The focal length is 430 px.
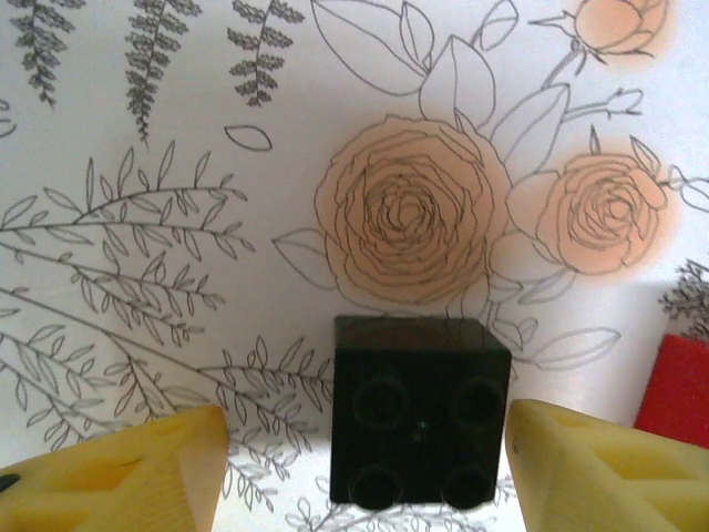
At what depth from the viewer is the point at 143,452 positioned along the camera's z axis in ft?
0.23

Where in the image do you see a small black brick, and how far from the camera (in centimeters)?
(420, 413), 7.6 centimeters

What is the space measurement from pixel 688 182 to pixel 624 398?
0.05m

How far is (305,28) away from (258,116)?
19mm

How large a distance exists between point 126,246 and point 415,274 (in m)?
0.06

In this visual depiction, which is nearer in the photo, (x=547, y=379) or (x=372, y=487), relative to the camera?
(x=372, y=487)

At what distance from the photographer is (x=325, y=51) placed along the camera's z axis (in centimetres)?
8.3

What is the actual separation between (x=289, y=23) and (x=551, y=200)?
0.06 meters

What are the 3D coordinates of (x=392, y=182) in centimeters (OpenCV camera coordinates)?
(0.7, -1.7, 8.8)

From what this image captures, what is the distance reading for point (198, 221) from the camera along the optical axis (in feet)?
0.29

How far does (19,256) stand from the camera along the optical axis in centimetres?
8.6

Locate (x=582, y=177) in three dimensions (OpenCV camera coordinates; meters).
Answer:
(0.047, -0.019, 0.090)

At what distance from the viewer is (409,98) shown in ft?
0.28

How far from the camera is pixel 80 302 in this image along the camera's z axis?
8.9cm

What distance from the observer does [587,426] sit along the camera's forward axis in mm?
76

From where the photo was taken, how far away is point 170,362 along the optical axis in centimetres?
9.2

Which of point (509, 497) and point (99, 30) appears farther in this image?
point (509, 497)
